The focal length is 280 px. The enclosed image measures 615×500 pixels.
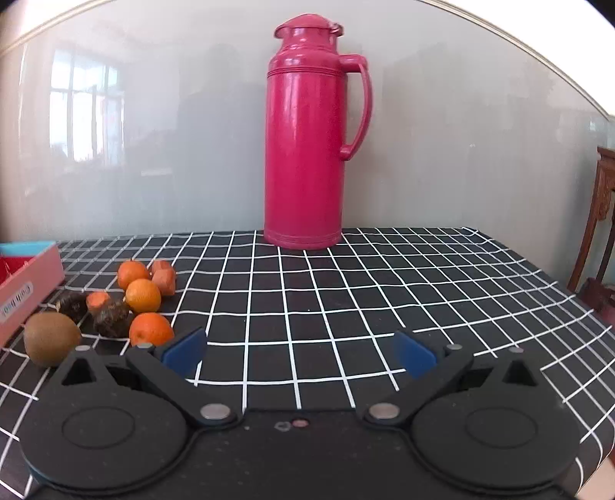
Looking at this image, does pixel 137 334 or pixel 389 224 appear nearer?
pixel 137 334

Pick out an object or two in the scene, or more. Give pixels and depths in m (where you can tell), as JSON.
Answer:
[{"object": "checked desk", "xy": [346, 307], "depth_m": 0.311}, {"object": "pink thermos", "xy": [311, 134], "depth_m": 0.391}, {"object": "kiwi", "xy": [52, 338]}]

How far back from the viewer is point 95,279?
0.333 meters

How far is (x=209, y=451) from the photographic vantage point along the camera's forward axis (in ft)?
0.140

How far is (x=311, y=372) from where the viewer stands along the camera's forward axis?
22.2 cm

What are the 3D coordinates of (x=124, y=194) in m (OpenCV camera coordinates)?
(-0.363, -0.136, 0.492)

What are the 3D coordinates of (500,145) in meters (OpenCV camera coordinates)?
(0.496, -0.287, 0.540)

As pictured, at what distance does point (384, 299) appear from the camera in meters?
0.326

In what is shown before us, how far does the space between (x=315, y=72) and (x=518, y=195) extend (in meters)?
0.635

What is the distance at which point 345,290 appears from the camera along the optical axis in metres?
0.343

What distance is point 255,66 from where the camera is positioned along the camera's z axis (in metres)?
0.433

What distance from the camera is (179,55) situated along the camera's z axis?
15.73 inches

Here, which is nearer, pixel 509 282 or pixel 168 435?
pixel 168 435

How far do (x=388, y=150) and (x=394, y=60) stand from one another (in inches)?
7.80

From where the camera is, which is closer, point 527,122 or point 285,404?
point 285,404

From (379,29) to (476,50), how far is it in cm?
25.9

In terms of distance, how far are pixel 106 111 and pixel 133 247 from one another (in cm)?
29.5

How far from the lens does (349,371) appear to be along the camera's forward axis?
223 mm
